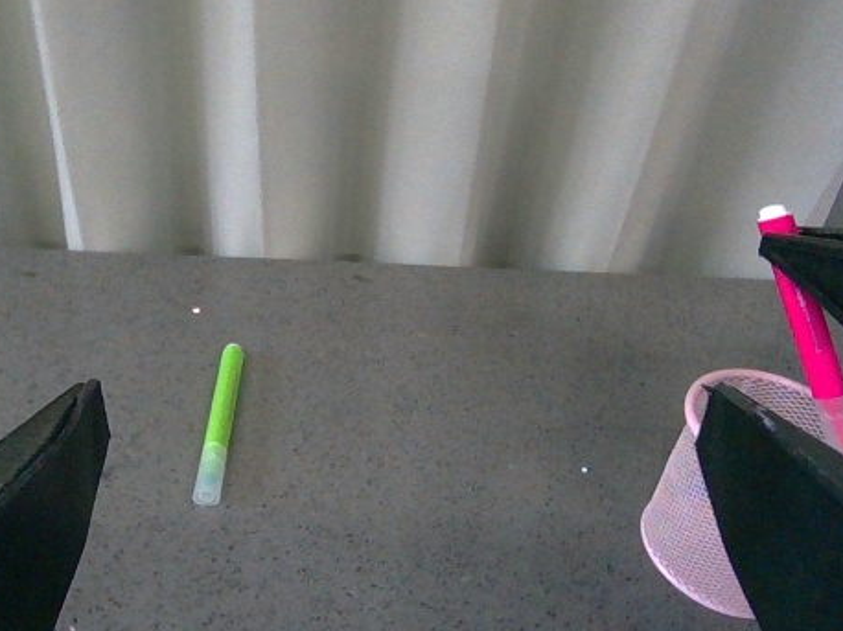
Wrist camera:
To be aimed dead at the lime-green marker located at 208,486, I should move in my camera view down.
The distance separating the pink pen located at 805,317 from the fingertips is 30.0 centimeters.
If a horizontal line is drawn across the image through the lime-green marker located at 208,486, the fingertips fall above it.
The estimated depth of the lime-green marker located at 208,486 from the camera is 43.3 centimeters.
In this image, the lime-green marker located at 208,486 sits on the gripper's left.
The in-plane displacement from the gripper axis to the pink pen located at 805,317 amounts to 20.3 centimeters right and 11.5 centimeters down.
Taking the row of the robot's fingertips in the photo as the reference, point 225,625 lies below it.
